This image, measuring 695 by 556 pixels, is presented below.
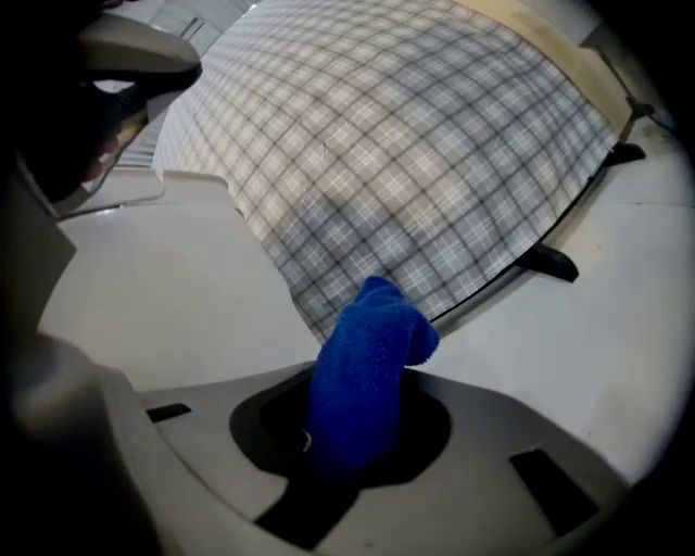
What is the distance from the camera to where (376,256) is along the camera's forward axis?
32.3 centimetres

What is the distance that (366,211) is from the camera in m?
0.303

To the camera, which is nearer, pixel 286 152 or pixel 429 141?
pixel 429 141

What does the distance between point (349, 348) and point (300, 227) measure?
334 mm

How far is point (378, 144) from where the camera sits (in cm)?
25.1

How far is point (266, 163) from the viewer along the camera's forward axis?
1.097 ft

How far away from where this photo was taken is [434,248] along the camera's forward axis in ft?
0.901

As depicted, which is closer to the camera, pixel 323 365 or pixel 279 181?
pixel 323 365

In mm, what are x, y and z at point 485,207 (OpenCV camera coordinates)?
(242, -120, 223)

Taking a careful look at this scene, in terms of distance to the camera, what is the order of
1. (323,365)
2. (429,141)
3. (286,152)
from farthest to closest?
(286,152) → (429,141) → (323,365)

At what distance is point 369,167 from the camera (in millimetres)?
268

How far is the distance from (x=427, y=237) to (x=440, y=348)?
0.220m

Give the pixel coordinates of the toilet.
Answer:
[152, 288]

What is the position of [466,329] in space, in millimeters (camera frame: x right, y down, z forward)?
(236, 104, 274)

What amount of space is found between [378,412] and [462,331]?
1.014 ft

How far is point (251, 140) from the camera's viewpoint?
324 mm

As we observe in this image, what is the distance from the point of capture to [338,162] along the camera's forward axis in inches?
11.28

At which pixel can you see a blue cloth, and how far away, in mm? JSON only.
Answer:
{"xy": [369, 348], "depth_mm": 71}

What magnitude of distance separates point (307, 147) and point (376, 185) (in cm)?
18.1
